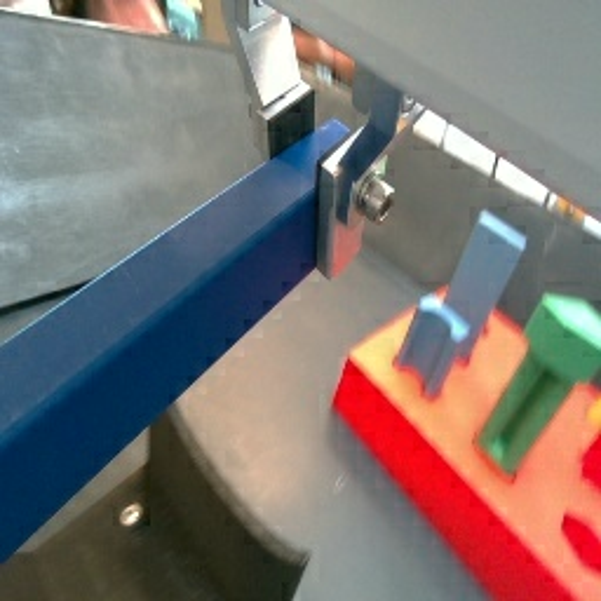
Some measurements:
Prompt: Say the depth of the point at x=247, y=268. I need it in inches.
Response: That's 5.0 in.

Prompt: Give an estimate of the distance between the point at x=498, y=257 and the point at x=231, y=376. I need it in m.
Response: 0.248 m or so.

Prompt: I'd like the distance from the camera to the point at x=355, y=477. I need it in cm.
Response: I'd estimate 30.0 cm.

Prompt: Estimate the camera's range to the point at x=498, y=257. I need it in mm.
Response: 313 mm or so.

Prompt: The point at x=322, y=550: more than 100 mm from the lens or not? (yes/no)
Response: Yes

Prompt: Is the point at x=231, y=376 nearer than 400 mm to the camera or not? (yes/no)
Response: Yes

